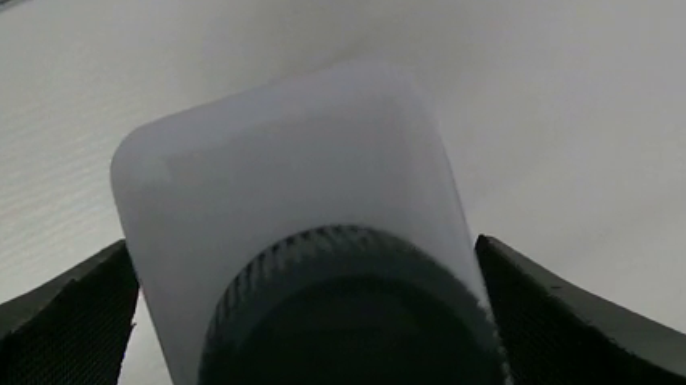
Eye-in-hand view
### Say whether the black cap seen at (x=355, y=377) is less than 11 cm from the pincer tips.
yes

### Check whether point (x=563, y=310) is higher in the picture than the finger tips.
no

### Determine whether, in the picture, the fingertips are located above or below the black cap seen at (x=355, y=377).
above

